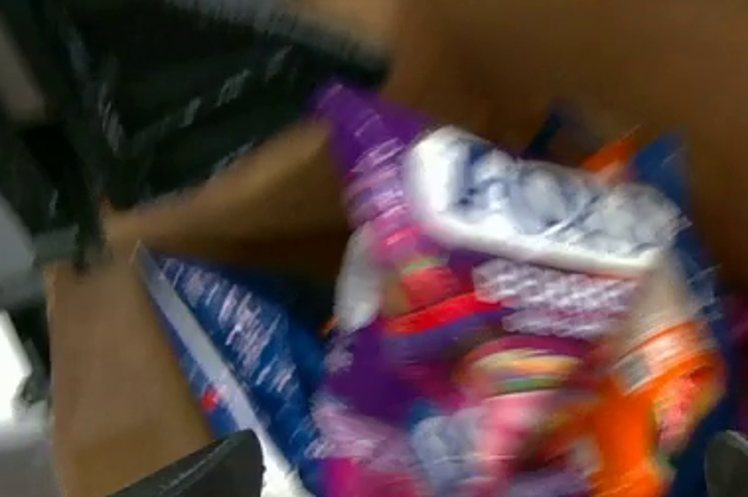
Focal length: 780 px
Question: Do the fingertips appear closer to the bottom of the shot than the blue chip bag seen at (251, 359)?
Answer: Yes

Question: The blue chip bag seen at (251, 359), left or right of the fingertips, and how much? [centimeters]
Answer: Left 7.7cm

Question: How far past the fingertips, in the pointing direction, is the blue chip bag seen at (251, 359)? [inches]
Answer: 3.2in

